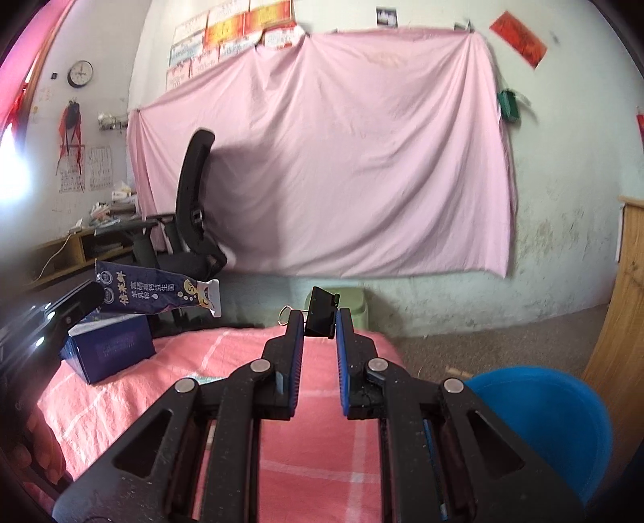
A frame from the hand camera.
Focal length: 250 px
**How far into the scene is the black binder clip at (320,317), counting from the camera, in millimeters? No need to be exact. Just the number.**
123

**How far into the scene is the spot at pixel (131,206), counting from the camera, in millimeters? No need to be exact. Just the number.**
1108

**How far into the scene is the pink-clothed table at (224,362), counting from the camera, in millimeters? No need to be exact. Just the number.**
293

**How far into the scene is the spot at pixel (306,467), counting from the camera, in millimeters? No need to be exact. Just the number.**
137

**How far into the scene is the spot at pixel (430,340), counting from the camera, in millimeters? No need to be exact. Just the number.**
1068

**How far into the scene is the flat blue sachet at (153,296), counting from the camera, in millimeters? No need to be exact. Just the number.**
173

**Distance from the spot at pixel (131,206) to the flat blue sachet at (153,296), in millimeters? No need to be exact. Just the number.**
1368

